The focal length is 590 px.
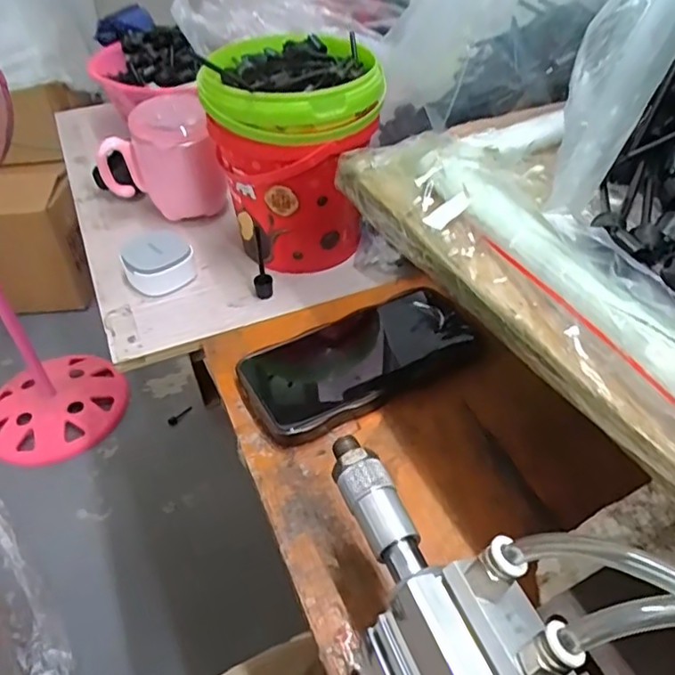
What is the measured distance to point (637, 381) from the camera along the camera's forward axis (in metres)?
0.21

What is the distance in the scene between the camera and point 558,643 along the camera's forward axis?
0.19m

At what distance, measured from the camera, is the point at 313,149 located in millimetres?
414

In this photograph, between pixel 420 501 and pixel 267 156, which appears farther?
pixel 267 156

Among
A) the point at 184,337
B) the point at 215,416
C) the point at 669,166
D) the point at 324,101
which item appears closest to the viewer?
the point at 669,166

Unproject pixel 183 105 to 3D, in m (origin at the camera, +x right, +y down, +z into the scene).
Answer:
(-0.130, -0.196, 0.500)

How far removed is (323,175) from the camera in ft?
1.43

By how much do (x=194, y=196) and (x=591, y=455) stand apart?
0.44 m

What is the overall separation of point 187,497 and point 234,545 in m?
0.13

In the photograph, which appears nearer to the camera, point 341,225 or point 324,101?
point 324,101

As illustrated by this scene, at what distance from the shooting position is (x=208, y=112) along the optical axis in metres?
0.43

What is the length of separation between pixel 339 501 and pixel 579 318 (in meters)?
0.17

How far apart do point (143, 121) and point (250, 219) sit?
131 millimetres

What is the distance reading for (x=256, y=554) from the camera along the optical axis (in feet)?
3.68

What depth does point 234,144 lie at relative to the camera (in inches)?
16.91

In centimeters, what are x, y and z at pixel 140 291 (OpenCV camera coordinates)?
(-16.2, -3.8, 48.5)

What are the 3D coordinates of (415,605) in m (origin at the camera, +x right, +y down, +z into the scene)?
(0.028, 0.096, 0.212)

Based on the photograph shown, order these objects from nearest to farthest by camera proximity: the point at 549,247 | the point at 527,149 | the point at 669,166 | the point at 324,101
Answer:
the point at 549,247
the point at 669,166
the point at 527,149
the point at 324,101

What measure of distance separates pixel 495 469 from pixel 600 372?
14.0 centimetres

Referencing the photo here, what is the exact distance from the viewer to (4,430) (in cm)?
125.5

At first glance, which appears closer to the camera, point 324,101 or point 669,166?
point 669,166

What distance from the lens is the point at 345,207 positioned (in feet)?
1.51

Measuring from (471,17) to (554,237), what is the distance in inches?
12.45
